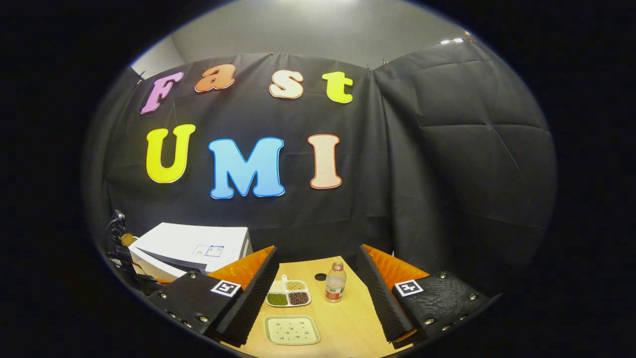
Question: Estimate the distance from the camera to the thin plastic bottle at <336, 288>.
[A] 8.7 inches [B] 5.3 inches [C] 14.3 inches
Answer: [C] 14.3 inches

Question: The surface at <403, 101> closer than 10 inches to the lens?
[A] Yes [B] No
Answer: [B] No

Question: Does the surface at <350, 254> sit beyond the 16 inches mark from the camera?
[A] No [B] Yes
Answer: [B] Yes

